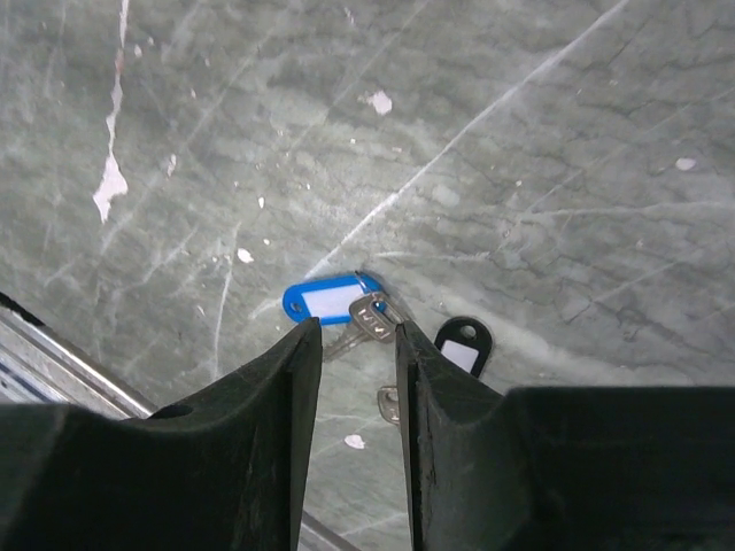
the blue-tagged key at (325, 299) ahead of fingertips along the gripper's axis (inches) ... 1.3
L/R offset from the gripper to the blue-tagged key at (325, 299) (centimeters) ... 1.9 to the left
